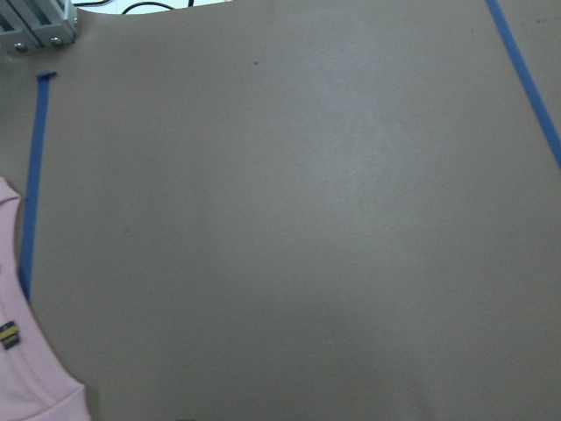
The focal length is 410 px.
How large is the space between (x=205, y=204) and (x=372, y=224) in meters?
0.123

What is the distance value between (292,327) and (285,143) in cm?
13.9

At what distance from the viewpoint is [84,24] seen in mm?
372

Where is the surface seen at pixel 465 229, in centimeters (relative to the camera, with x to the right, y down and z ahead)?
(12.8, 1.4, 28.2)

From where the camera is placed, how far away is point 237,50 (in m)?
0.354

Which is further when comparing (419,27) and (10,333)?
(419,27)

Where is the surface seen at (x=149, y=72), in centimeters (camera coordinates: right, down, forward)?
(-11.4, -11.8, 35.1)

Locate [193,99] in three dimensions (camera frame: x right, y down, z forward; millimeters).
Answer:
(-73, -91, 337)

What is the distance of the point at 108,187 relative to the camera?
1.020 ft

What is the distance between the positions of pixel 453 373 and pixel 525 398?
43mm

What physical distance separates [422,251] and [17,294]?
0.925ft

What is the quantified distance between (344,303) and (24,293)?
0.222 m

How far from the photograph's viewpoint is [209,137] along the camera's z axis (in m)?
0.323

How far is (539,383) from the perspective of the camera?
243mm

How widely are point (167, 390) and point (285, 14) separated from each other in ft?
1.050

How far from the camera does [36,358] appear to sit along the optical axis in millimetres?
265

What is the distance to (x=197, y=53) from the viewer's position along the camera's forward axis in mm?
356

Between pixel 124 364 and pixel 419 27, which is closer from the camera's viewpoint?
pixel 124 364

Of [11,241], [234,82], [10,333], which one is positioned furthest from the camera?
[234,82]

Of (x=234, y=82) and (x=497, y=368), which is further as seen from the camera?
(x=234, y=82)

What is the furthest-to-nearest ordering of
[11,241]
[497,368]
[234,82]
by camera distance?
[234,82]
[11,241]
[497,368]

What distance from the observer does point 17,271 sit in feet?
0.950

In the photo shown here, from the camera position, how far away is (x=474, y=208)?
28.8 cm
